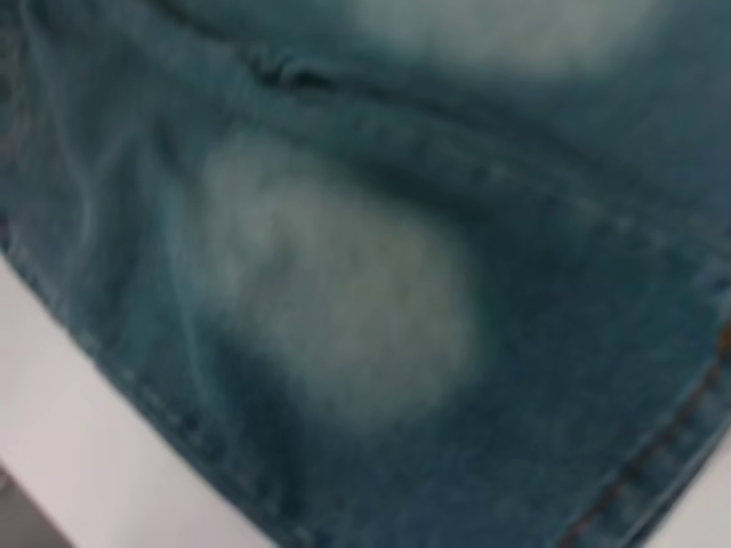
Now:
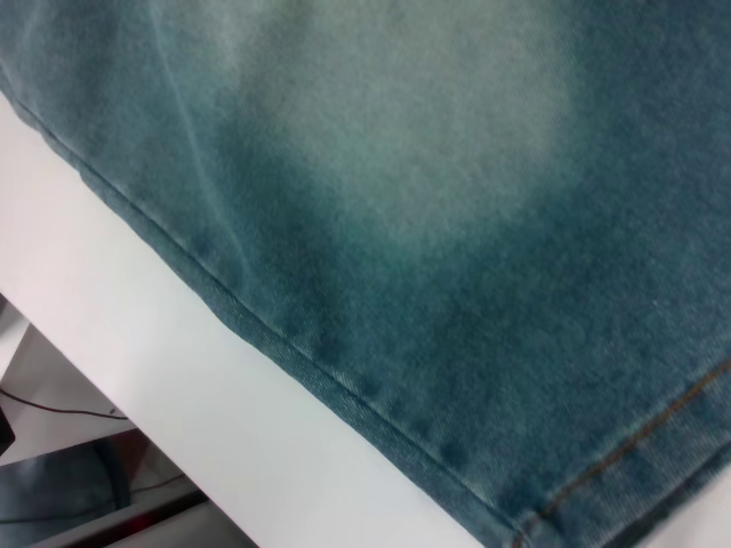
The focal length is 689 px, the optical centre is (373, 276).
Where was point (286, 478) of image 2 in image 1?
out of view
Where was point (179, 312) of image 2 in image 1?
[165, 479]
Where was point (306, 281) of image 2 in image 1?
[277, 451]
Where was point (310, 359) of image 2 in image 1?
[275, 515]
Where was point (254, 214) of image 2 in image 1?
[238, 397]
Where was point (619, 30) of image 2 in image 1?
[498, 281]
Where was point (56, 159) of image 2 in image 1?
[72, 352]
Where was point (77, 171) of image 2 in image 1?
[90, 361]
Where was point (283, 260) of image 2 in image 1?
[259, 434]
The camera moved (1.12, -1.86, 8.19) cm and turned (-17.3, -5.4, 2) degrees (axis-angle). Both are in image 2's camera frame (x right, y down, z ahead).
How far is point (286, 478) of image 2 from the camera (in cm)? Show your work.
Match in image 1: out of view, so can't triangulate
Estimated depth ~ 24.9 cm
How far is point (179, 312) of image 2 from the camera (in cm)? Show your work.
Match in image 1: (165, 479)
Lens distortion: small
Without the rotation = (165, 479) rotated by (17.3, 5.4, -2) degrees = (245, 269)
Parallax in x = 245 - 179 = 66 px
Pixels from centre = 245 - 373 = -128 px
Depth = (focal length * move right - pixels from centre * move ahead) / parallax = (689 * 1.12 - (-128) * 8.19) / 66 = (771.68 - (-1048.32)) / 66 = 1820 / 66 = 27.6 cm
